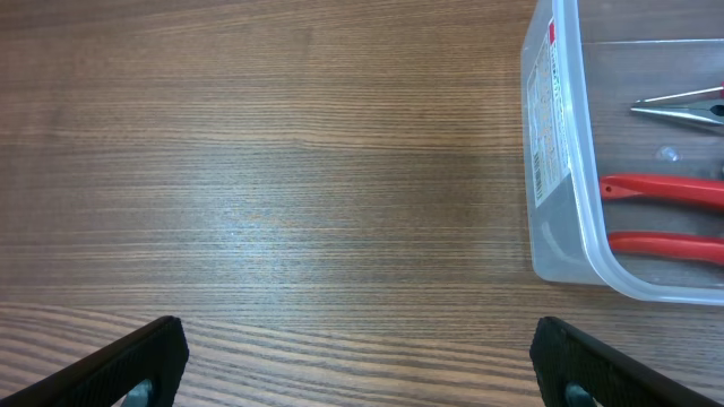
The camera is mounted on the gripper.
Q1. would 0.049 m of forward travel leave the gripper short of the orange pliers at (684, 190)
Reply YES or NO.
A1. YES

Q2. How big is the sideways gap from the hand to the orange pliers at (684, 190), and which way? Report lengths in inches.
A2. 7.0 to the right

